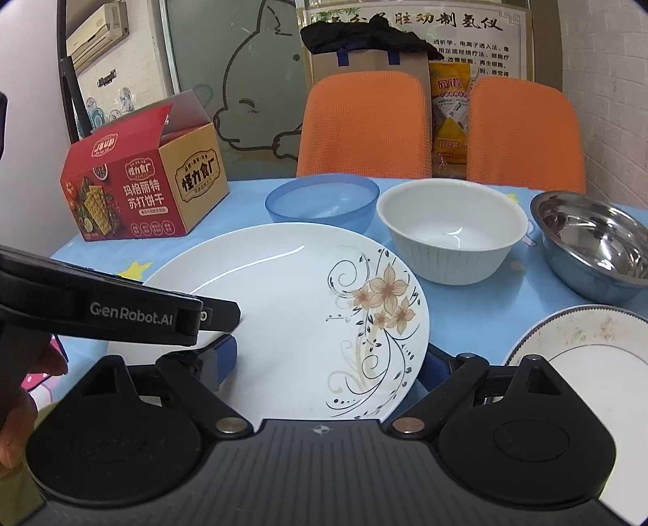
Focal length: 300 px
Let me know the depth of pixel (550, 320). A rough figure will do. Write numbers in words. One hundred twenty-eight millimetres.
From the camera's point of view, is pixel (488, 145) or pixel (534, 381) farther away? Pixel (488, 145).
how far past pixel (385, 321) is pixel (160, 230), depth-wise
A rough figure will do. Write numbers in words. One hundred seventy-eight millimetres.
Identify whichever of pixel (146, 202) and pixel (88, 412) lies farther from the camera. Pixel (146, 202).
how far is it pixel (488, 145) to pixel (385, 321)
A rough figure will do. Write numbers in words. Seven hundred twenty-four millimetres.
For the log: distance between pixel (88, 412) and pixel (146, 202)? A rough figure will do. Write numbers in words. Three hundred twelve millimetres.
